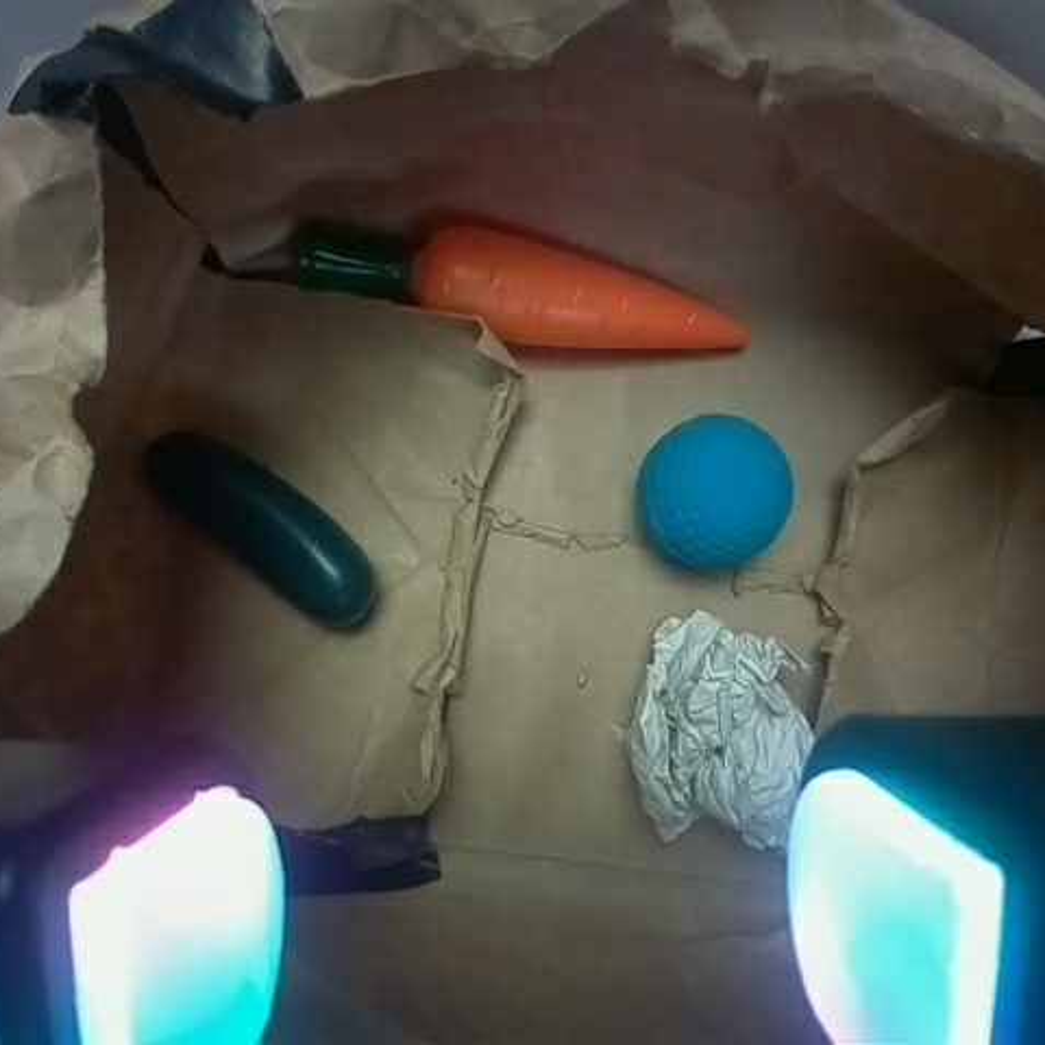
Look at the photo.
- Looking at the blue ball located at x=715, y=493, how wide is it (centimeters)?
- 3.9 centimeters
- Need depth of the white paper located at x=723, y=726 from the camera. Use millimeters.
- 168 millimeters
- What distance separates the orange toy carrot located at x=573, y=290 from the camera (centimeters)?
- 19.3 centimeters
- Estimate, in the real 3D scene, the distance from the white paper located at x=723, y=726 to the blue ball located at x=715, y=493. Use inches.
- 2.2 inches
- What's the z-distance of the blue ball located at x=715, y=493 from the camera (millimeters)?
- 174 millimeters
